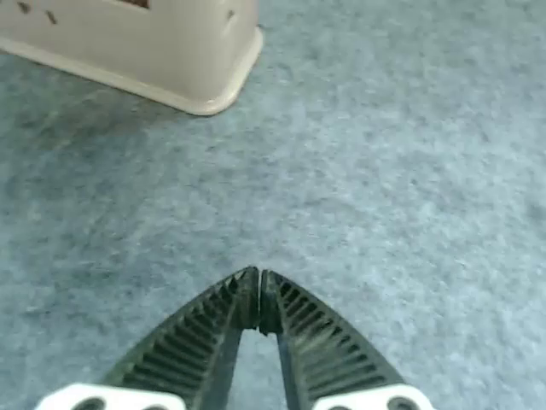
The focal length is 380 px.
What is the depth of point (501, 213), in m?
0.19
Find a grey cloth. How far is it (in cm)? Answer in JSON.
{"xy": [372, 170], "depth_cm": 19.4}
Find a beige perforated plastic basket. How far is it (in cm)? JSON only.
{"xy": [184, 55], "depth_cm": 17.0}
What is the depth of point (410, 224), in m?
0.18
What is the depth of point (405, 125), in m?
0.21
